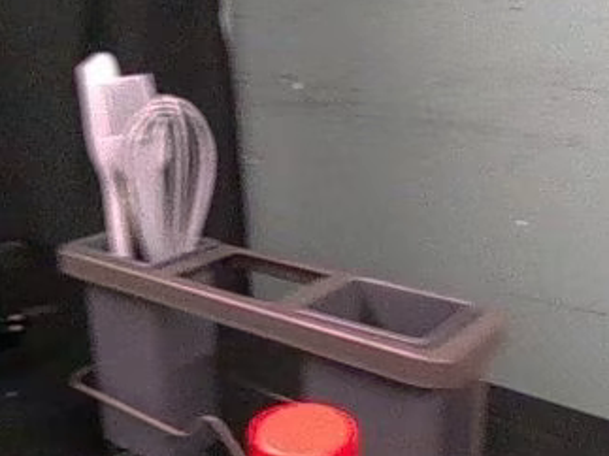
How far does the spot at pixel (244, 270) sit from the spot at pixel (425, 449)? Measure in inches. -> My estimate is 5.5 in.
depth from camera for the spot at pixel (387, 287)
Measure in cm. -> Close to 33.7 cm.
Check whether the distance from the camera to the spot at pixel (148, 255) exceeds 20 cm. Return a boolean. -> true
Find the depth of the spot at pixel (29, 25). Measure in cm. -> The spot at pixel (29, 25) sits about 90.9 cm away.
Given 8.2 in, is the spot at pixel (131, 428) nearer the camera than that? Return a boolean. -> false
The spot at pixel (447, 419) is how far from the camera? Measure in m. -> 0.300 m, roughly.
